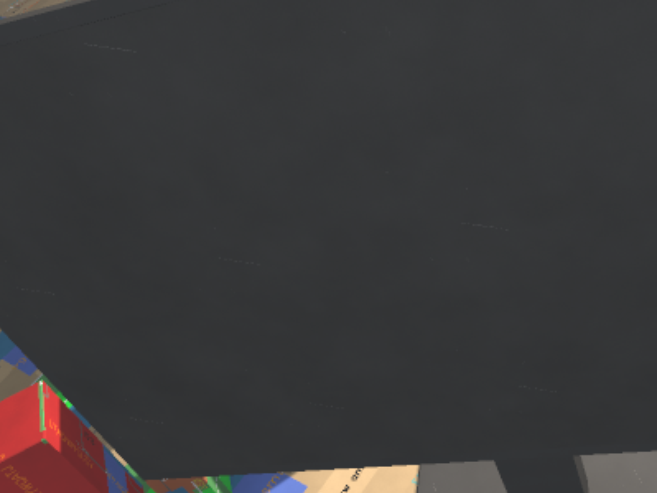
depth at the monitor at [539, 193] (mm)	386
the box at [37, 488] distance from lens (mm)	661
depth reading for the spot at [13, 48] (mm)	381
the spot at [475, 474]-the spot at [501, 459] closer to camera	spot at [501, 459]
depth reading for the spot at [456, 477] (mm)	664
the spot at [646, 424] distance from viewpoint (mm)	499
